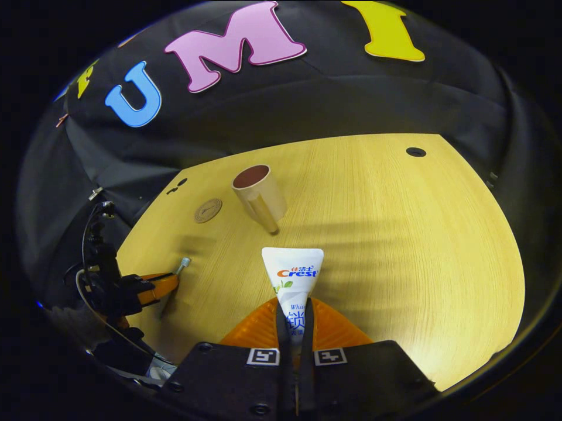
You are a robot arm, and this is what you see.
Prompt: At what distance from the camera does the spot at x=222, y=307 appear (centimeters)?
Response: 25.8 centimeters

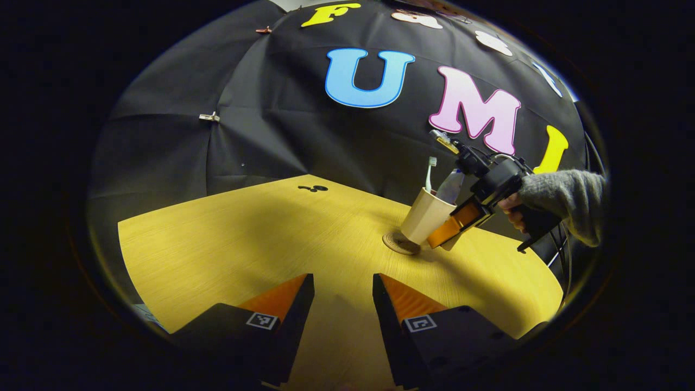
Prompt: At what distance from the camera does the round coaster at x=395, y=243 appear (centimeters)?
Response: 35.8 centimeters

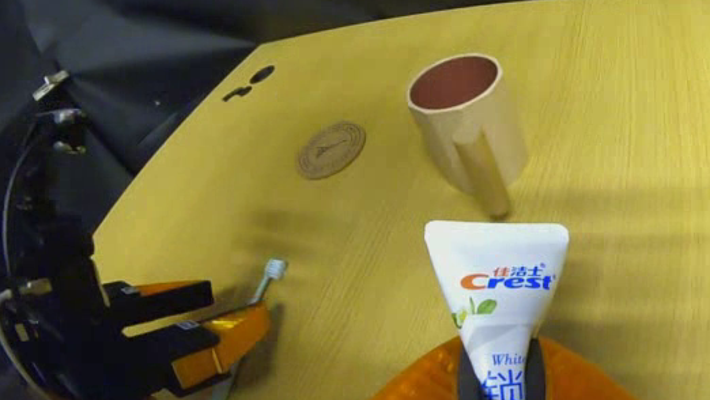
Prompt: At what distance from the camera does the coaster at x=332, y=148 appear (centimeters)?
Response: 51.4 centimeters

